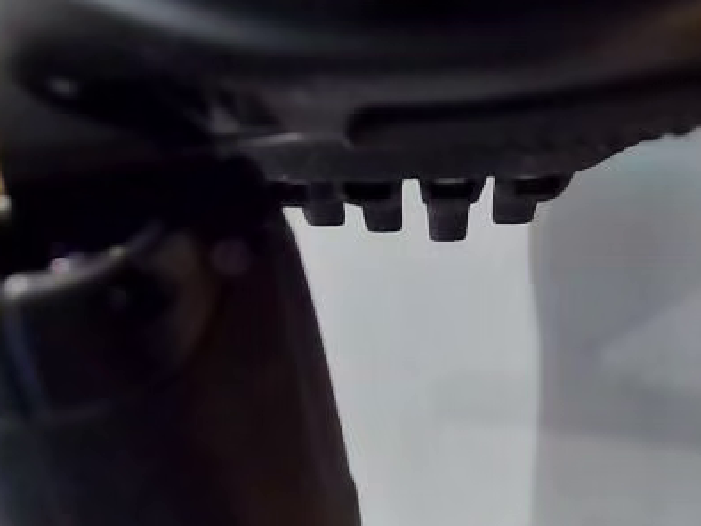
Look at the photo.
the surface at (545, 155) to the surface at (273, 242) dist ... 3.6 cm
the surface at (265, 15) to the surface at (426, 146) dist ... 2.4 cm
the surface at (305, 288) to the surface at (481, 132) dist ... 3.0 cm
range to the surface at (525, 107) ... 6.0 cm
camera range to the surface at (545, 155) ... 6.8 cm
